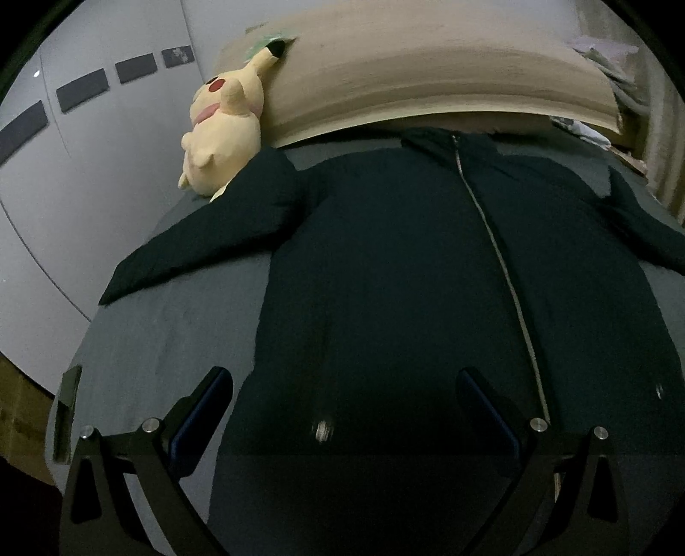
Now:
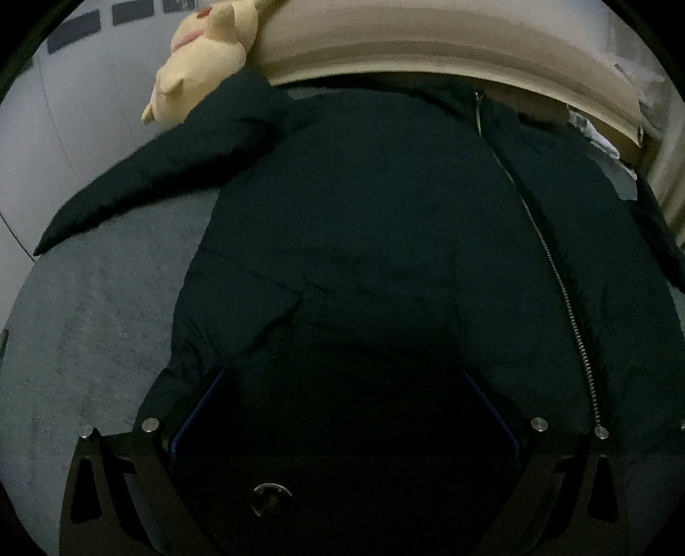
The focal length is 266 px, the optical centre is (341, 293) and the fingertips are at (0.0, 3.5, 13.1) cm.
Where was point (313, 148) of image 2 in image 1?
[332, 216]
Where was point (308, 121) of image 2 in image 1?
[326, 192]
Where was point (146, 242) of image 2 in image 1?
[219, 296]
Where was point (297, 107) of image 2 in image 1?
[314, 178]
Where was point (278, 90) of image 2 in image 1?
[293, 154]
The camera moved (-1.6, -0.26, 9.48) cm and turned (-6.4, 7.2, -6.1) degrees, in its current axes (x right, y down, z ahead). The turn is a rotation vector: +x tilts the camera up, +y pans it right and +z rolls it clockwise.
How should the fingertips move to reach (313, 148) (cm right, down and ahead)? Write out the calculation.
Match in image 1: (332, 216)
Lens distortion: too large to triangulate
Estimated depth ≈ 20.4 cm
Right of the camera ≈ -2.4 cm
Down from the camera ≈ -12.6 cm
Offset = (right, down, depth) − fingertips = (-2.4, -12.6, 20.4) − (0.0, 3.5, 13.1) = (-2.4, -16.1, 7.3) cm
Would closing now pinch that exact spot? no
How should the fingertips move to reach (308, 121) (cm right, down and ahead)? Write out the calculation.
Match in image 1: (326, 192)
Lens distortion: too large to triangulate
Estimated depth ≈ 22.1 cm
Right of the camera ≈ -3.2 cm
Down from the camera ≈ -17.0 cm
Offset = (right, down, depth) − fingertips = (-3.2, -17.0, 22.1) − (0.0, 3.5, 13.1) = (-3.2, -20.5, 9.0) cm
Would closing now pinch that exact spot? no
